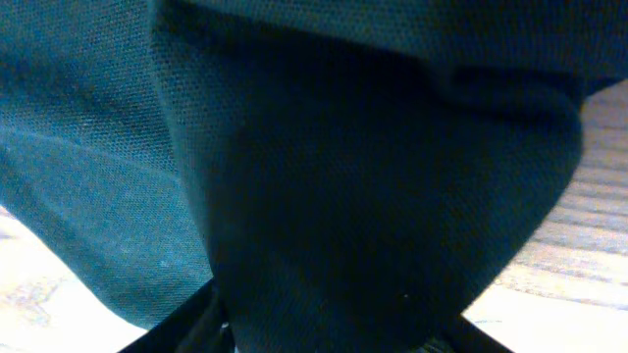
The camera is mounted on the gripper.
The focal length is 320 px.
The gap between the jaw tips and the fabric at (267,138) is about 5.2 centimeters.
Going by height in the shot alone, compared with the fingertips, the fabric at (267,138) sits higher.
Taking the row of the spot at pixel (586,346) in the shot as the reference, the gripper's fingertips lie above it.
